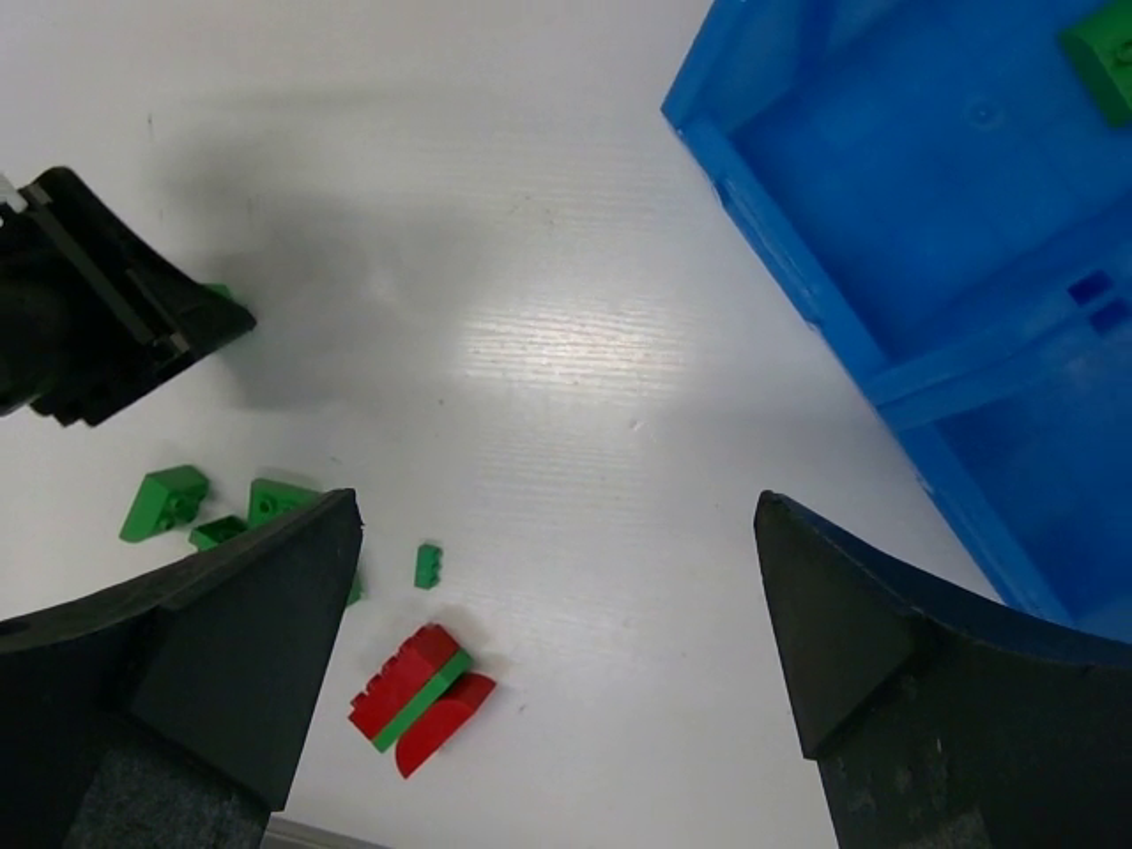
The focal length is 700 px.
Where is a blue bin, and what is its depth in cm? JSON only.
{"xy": [913, 158], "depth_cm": 31.3}
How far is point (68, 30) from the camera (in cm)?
41.7
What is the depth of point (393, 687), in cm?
37.5
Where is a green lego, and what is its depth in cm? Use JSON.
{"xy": [170, 494], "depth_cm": 40.2}
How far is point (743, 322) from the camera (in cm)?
34.0
